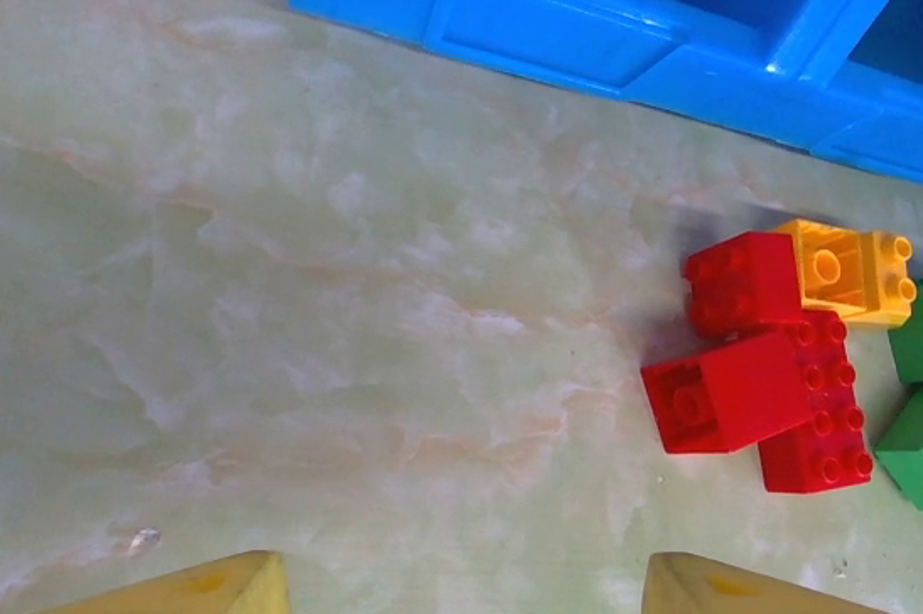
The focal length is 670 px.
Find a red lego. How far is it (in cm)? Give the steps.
Pixel: (744, 279)
Edge pixels: (690, 293), (796, 272)
Size in pixels = √((796 - 690)² + (293 - 272)²) = 108 px
True size ≈ 3.6 cm
Depth = focal length · true size / size in pixels = 670 · 3.6 / 108 = 22.3 cm
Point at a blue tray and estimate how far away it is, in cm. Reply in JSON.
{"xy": [841, 46], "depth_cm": 20.0}
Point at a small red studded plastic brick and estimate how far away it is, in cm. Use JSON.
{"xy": [819, 456], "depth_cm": 23.0}
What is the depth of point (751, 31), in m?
0.203
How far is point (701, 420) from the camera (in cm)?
21.6
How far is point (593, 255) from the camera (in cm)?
23.7
